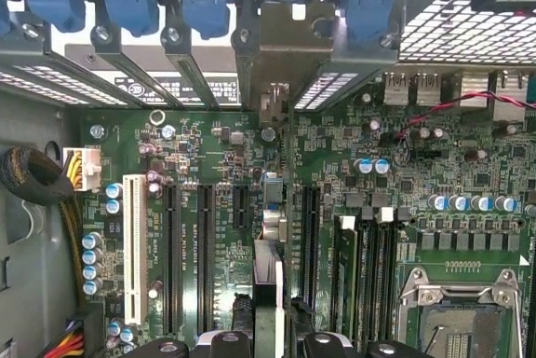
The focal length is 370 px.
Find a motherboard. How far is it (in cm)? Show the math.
Pixel: (407, 235)
Edges: (84, 223), (535, 251)
Size in the image = sqrt((535 - 84)^2 + (251 - 223)^2) = 452 px
Actual size: about 27.4 cm
Distance = focal length * actual size / size in the image = 370 * 27.4 / 452 = 22.4 cm
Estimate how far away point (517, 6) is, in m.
0.085
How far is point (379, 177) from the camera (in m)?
0.217
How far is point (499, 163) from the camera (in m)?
0.217
